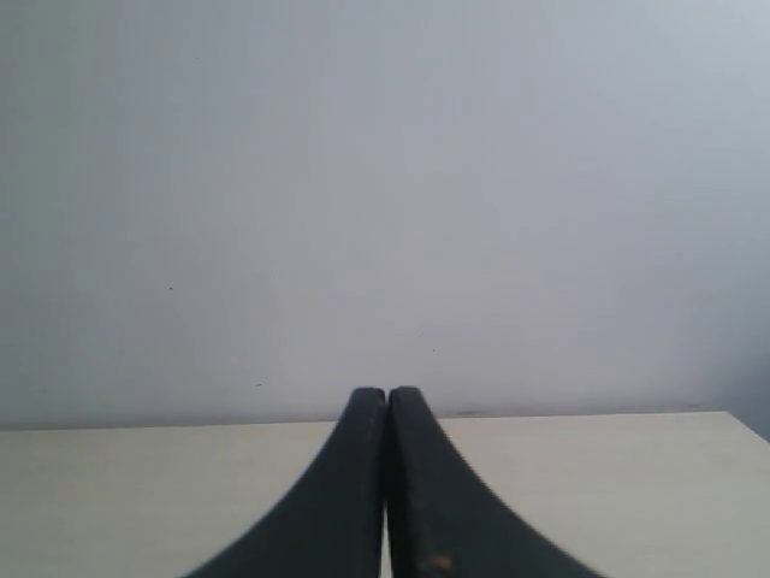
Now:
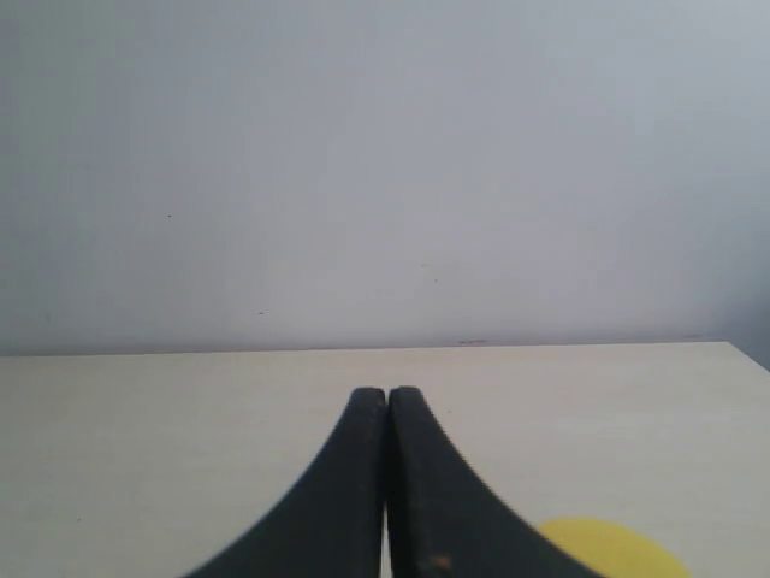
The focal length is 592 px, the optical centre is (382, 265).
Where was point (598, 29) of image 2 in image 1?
[583, 113]
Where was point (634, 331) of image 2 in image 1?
[632, 401]
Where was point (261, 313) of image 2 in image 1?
[261, 384]
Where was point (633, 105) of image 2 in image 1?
[619, 182]
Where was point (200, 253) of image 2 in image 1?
[202, 325]
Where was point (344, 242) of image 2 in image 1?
[344, 313]
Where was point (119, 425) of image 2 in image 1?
[116, 502]
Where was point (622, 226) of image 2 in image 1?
[615, 297]
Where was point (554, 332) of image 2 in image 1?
[552, 402]
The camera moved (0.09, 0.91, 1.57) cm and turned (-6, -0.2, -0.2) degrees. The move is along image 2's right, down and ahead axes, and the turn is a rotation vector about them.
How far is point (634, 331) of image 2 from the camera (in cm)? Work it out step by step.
Match in image 1: (632, 401)
Lens distortion: small
With the camera's turn undone = (632, 401) rotated by (6, 0.2, 0.2) degrees = (629, 338)
Disparity in y = 338 - 331 = 7 px, too small to triangulate
Depth ≈ 74.3 cm
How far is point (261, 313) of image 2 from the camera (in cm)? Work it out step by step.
Match in image 1: (261, 384)
Lens distortion: small
With the camera's turn undone = (261, 384) rotated by (6, 0.2, 0.2) degrees = (265, 320)
Disparity in y = 320 - 313 = 7 px, too small to triangulate
Depth ≈ 70.9 cm
